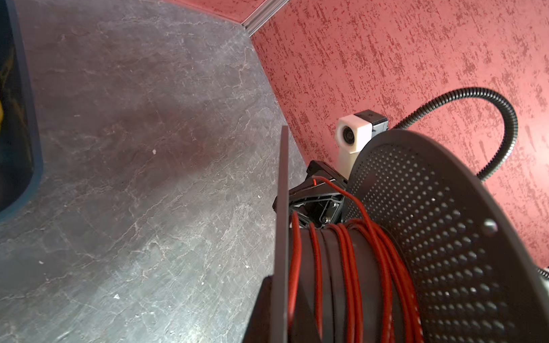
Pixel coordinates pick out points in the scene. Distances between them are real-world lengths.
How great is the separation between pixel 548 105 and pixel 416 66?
282 mm

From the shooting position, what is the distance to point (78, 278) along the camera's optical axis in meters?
0.252

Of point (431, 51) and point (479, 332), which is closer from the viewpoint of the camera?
point (479, 332)

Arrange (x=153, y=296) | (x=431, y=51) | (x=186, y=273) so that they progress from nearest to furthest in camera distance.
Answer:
(x=153, y=296) < (x=186, y=273) < (x=431, y=51)

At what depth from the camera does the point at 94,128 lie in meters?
0.301

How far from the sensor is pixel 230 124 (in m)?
0.511

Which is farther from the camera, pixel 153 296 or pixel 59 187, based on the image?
pixel 153 296

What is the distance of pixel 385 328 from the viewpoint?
3.93 inches

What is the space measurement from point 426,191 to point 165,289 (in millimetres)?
333

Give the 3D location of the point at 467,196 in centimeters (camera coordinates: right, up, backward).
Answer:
(6.5, -0.8, -7.5)

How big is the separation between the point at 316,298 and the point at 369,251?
1.45 inches

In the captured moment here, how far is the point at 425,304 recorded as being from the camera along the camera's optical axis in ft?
0.321

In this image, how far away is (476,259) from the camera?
0.243ft

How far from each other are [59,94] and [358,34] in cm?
65.6

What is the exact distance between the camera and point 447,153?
84 millimetres

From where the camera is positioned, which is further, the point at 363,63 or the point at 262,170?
the point at 363,63

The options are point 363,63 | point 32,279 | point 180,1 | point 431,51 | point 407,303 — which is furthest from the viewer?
point 363,63

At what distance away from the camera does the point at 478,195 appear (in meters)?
0.072

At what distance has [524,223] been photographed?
1.869 ft

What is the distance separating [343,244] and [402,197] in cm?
3.6

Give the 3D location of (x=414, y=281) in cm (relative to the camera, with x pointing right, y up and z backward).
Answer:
(6.4, -4.6, -10.4)

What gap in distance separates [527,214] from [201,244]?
78.0 centimetres

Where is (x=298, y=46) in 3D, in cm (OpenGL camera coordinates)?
(7.6, 37.0, -69.8)
